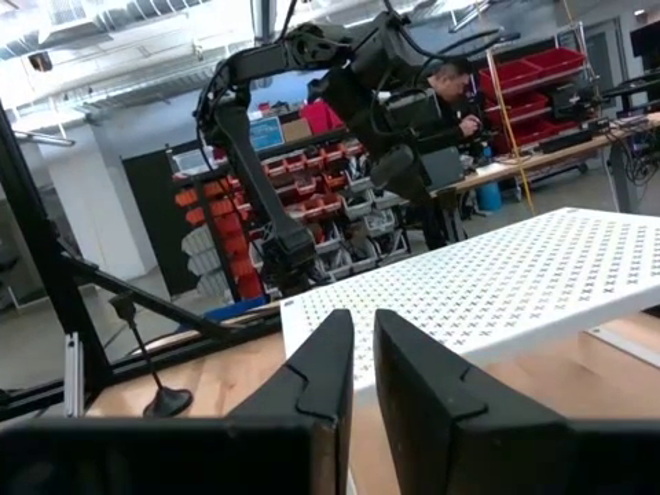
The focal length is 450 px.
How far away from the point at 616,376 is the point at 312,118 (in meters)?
2.173

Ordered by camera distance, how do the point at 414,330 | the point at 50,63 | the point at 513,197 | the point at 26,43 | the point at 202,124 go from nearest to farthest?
the point at 414,330 < the point at 202,124 < the point at 26,43 < the point at 50,63 < the point at 513,197

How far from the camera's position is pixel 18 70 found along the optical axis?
12.354ft

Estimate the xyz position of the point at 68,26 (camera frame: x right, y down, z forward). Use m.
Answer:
(-1.913, -1.610, 3.162)

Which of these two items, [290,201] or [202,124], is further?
[290,201]

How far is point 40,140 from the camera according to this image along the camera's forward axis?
4.342 meters

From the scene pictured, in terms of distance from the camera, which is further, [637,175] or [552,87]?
[552,87]

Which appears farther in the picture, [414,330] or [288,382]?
[414,330]

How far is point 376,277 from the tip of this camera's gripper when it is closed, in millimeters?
328

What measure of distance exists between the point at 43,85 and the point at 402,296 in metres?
4.620

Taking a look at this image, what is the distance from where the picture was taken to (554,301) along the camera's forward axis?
27.6 centimetres

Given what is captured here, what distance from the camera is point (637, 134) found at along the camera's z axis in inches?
98.11

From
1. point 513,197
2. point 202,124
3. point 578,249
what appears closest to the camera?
point 578,249

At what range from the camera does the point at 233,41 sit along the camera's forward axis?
4171 mm

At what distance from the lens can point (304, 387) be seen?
0.216ft

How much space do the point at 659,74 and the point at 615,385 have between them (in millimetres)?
4614

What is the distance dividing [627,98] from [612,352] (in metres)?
4.357

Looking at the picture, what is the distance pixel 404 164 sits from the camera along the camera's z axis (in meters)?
0.526

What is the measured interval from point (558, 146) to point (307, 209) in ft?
4.823

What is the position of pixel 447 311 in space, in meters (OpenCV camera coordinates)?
(0.081, 0.044, 0.310)

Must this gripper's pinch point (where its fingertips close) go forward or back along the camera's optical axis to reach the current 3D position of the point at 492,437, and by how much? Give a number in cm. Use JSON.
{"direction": "back", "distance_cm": 6.1}

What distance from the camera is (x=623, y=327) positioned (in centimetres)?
47.3

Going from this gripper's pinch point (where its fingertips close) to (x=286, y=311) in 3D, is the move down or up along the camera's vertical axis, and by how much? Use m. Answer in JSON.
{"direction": "down", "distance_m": 0.040}

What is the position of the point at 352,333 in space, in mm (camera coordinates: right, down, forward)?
(5, 17, 90)

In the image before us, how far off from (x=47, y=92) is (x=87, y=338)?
4143 millimetres

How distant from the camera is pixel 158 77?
4278mm

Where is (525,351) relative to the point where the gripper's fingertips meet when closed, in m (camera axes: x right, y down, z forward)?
(0.103, 0.040, 0.143)
